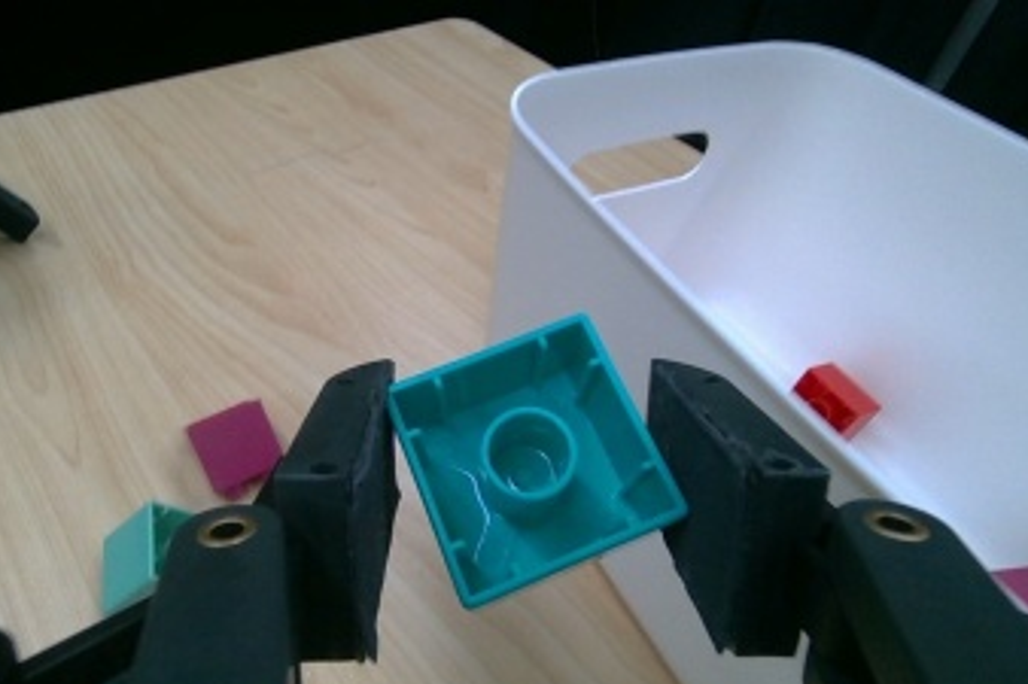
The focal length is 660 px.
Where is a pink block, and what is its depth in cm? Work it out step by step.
Position in the image: (232, 436)
Edges: (205, 465), (271, 434)
Apparent size = √((271 − 205)² + (465 − 434)²) = 73 px
Actual size ≈ 2.8 cm
Depth = focal length × actual size / apparent size = 660 × 2.8 / 73 = 25.3 cm
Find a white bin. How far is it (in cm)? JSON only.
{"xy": [877, 238], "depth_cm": 29.2}
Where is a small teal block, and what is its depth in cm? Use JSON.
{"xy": [533, 457], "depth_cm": 9.7}
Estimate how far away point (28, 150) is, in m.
0.430
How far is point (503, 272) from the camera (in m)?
0.260
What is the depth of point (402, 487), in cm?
28.9
